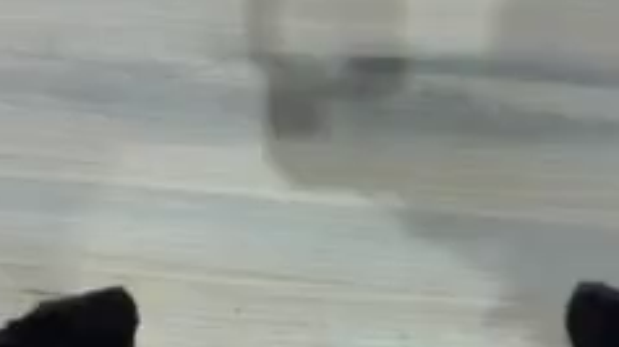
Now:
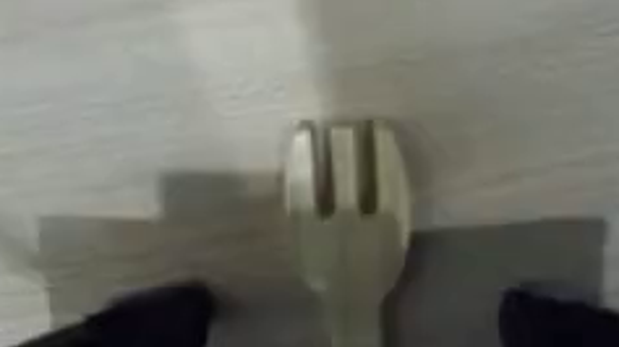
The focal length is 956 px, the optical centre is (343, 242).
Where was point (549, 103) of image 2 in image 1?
out of view
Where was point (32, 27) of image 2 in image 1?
out of view
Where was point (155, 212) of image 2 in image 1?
out of view
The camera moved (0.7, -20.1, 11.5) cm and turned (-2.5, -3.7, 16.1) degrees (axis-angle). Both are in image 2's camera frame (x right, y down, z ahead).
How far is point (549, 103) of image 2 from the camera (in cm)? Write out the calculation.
Same point in image 1: out of view, so can't triangulate
Depth ≈ 18.5 cm
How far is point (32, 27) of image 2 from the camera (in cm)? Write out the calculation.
Same point in image 1: out of view, so can't triangulate
Depth ≈ 17.9 cm
